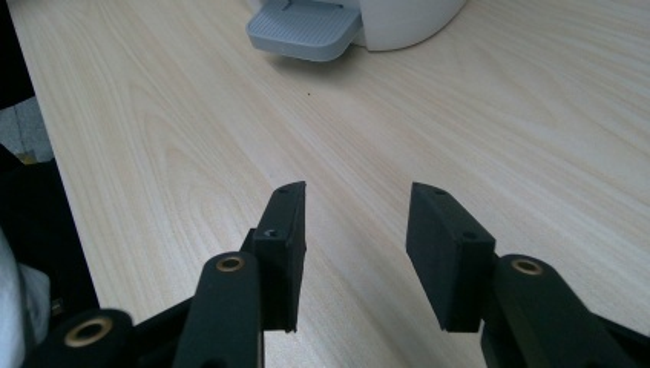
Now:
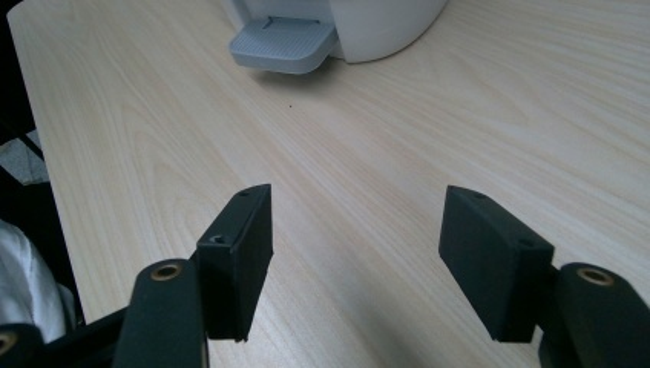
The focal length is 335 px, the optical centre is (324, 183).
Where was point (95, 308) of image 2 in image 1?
[111, 297]
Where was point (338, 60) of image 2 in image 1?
[359, 48]
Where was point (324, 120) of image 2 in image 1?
[344, 110]
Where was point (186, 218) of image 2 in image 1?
[201, 207]
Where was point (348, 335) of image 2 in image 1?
[372, 333]
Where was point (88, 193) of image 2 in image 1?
[97, 177]
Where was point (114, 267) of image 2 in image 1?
[128, 255]
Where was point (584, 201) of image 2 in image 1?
[612, 208]
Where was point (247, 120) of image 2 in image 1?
[263, 106]
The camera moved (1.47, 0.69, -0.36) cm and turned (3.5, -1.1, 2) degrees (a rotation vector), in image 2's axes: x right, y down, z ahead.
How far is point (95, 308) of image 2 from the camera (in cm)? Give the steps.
In image 1: (111, 297)
Lens distortion: small
Without the rotation = (111, 297) rotated by (-3.5, 1.1, -2) degrees = (120, 326)
Parallax in x = 120 - 95 = 25 px
Pixels from centre = 120 - 324 = -204 px
Depth = (focal length * move right - pixels from centre * move ahead) / parallax = (335 * 1.47 - (-204) * (-0.36)) / 25 = (492.45 - 73.44) / 25 = 419.01 / 25 = 16.8 cm
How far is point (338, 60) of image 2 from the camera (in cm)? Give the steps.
In image 1: (359, 48)
Lens distortion: small
Without the rotation = (359, 48) rotated by (-3.5, 1.1, -2) degrees = (360, 70)
Parallax in x = 360 - 338 = 22 px
Pixels from centre = 360 - 324 = 36 px
Depth = (focal length * move right - pixels from centre * move ahead) / parallax = (335 * 1.47 - 36 * (-0.36)) / 22 = (492.45 - (-12.96)) / 22 = 505.41 / 22 = 23.0 cm
